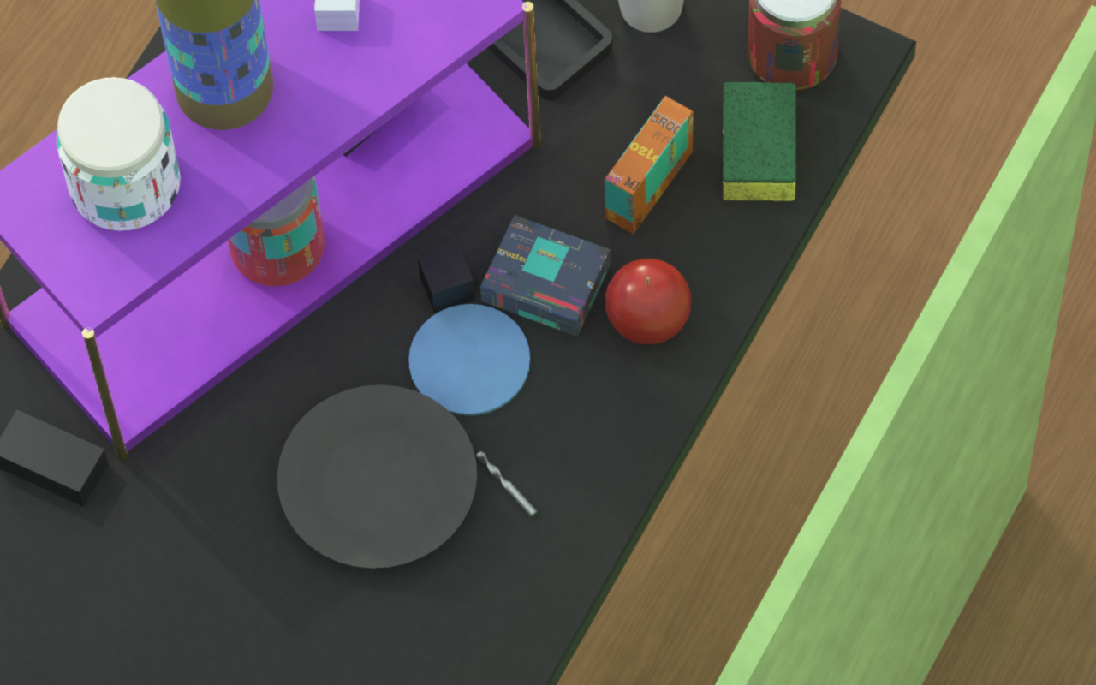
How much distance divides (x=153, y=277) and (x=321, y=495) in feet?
0.858

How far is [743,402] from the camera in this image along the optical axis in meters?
4.313

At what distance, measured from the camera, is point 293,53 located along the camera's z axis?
3342mm

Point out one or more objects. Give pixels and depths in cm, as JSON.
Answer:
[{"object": "sponge", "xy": [759, 141], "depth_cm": 351.1}]

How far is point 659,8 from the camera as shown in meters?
3.558

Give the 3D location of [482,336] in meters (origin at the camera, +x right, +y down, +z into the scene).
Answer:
(-0.053, -0.004, 3.479)

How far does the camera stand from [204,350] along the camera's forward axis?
3.467 metres

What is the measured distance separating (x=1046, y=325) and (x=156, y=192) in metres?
0.970

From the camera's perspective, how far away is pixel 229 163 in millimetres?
3302

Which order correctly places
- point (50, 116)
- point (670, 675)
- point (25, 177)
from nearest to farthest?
1. point (25, 177)
2. point (670, 675)
3. point (50, 116)

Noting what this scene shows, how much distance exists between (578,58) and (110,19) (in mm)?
1053

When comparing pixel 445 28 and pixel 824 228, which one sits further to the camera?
pixel 824 228

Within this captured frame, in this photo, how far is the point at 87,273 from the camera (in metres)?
3.264

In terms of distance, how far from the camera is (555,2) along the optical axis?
3.611 meters

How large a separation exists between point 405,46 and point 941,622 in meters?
1.027

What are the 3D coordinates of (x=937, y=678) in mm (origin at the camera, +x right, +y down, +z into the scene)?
(375, 324, 4182)

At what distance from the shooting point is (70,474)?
3408 mm

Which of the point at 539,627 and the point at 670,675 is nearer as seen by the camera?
the point at 539,627
